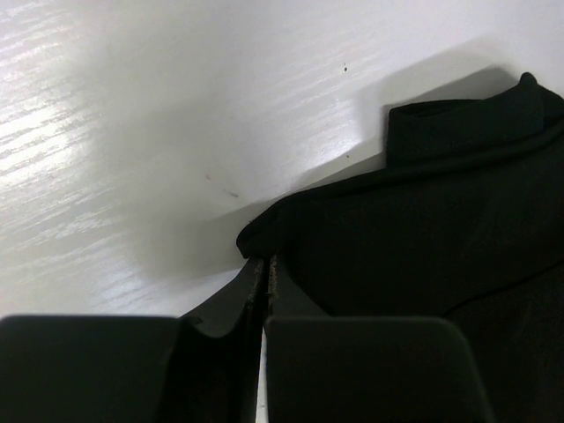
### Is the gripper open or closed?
It looks closed.

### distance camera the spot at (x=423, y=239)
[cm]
~16.8 cm.

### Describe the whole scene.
A dark, folded piece of cloth lies on a pale, shiny surface with a few small dark specks on it. The dark jaws of a gripper reach in from the bottom edge, with their tips meeting at a corner of the cloth. Light reflects brightly off the surface on the left.

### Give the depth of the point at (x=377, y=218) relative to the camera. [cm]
~15.8 cm.

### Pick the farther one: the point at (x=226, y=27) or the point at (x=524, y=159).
The point at (x=524, y=159).

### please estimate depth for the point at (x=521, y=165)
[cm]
~16.5 cm.

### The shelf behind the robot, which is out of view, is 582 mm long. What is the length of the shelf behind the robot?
The shelf behind the robot is 582 mm long.

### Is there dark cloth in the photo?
Yes, there is a piece of dark cloth lying on the surface.

